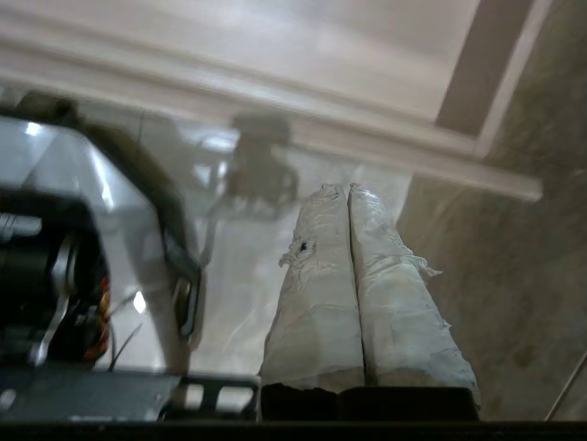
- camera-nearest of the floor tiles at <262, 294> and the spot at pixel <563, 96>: the spot at pixel <563, 96>
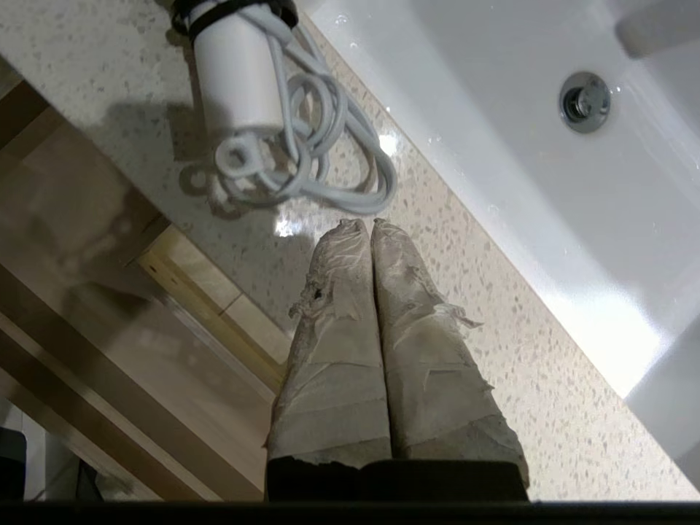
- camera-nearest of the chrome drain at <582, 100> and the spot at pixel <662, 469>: the spot at pixel <662, 469>
